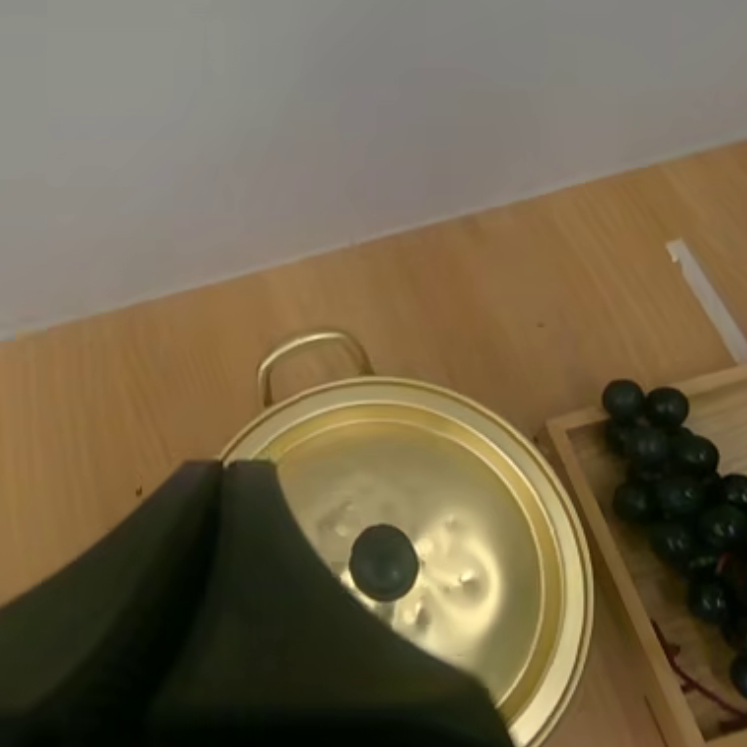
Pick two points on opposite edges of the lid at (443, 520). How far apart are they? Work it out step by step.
True size ≈ 15.8 cm
Endpoints: (304, 390), (587, 654)
Size in the image = √((587 - 304)² + (654 - 390)²) = 387 px
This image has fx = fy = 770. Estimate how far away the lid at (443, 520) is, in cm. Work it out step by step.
Depth = focal length · true size / size in the image = 770 · 15.8 / 387 = 31.4 cm
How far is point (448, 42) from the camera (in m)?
0.355
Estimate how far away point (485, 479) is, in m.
0.335
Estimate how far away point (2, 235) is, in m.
0.387
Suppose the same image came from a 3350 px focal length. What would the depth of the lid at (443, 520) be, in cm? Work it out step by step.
Depth = focal length · true size / size in the image = 3350 · 15.8 / 387 = 136.8 cm
